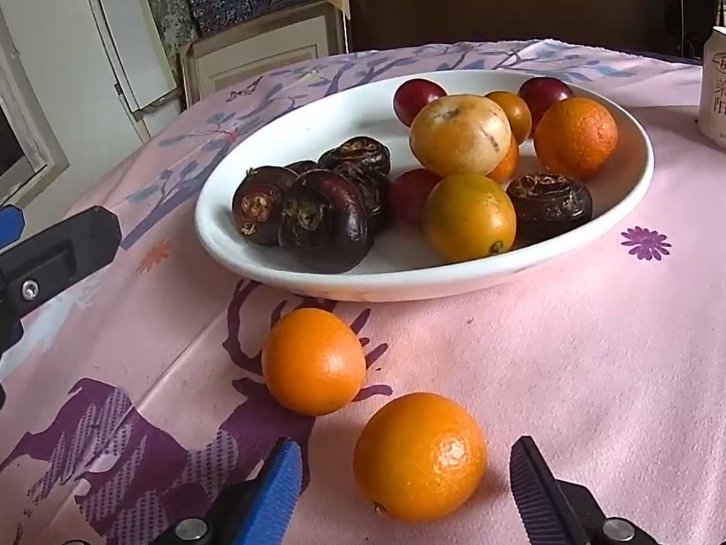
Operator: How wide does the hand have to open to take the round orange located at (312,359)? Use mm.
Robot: Around 35 millimeters across.
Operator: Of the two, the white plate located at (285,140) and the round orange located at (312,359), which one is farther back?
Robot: I think the white plate.
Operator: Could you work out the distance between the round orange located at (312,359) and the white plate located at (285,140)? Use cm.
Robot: roughly 21.8 centimeters
